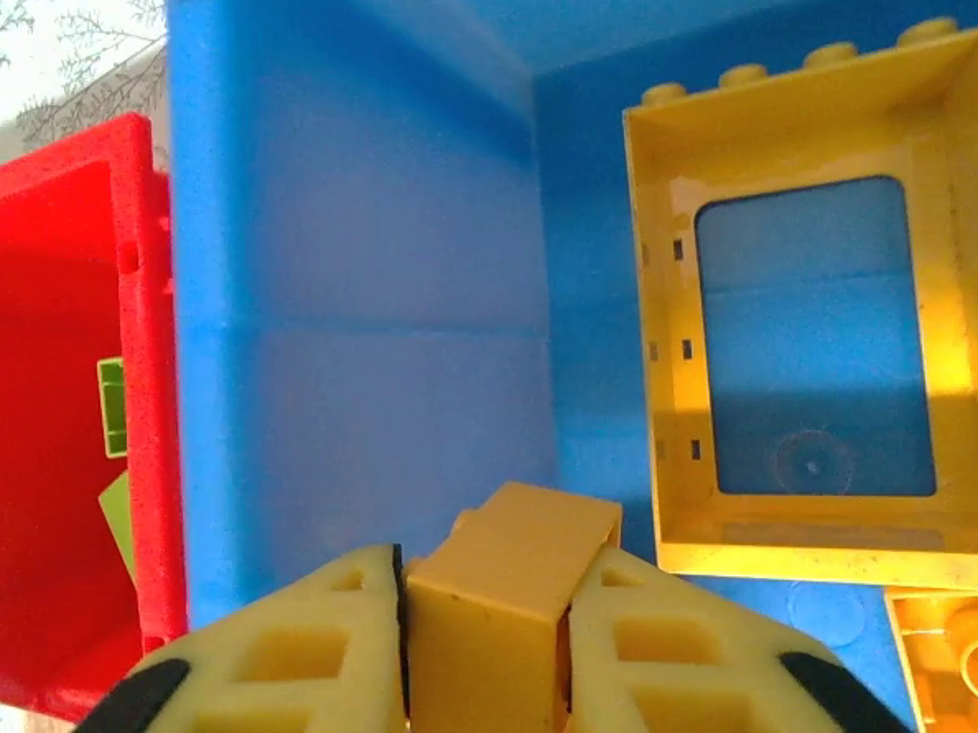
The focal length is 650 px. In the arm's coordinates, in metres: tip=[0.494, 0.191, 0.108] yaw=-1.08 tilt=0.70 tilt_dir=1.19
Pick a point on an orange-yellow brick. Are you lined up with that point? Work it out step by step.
Orange-yellow brick: at (511, 602)
Where the gripper would land if lowered straight down: (482, 582)
Offset right in the image: about 0.011 m
Offset up in the image: about 0.003 m
Image right, in the arm's axes = (cos(yaw), sin(yaw)) = (cos(-1.08), sin(-1.08)) = (0.471, -0.882)
Image up, in the arm's axes = (-sin(yaw), cos(yaw)) = (0.882, 0.471)
Move = offset right * image right + offset up * image up = 0.011 * (0.471, -0.882) + 0.003 * (0.882, 0.471) = (0.008, -0.008) m
New position = tip + move = (0.494, 0.191) + (0.008, -0.008) = (0.502, 0.183) m
Distance to move = sqrt(0.008^2 + (-0.008)^2) = 0.011 m
Lined up (within 0.02 m)? 0.011 < 0.02, so yes
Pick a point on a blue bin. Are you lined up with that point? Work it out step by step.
Blue bin: at (354, 270)
Where the gripper would land if lowered straight down: (482, 582)
Offset right in the image: about -0.025 m
Offset up in the image: about 0.049 m
Image right, in the arm's axes = (cos(yaw), sin(yaw)) = (cos(-1.08), sin(-1.08)) = (0.471, -0.882)
Image up, in the arm's axes = (-sin(yaw), cos(yaw)) = (0.882, 0.471)
Move = offset right * image right + offset up * image up = -0.025 * (0.471, -0.882) + 0.049 * (0.882, 0.471) = (0.031, 0.045) m
New position = tip + move = (0.494, 0.191) + (0.031, 0.045) = (0.525, 0.236) m
Distance to move = sqrt(0.031^2 + 0.045^2) = 0.055 m
Lined up (within 0.02 m)? 0.055 >= 0.02, so no
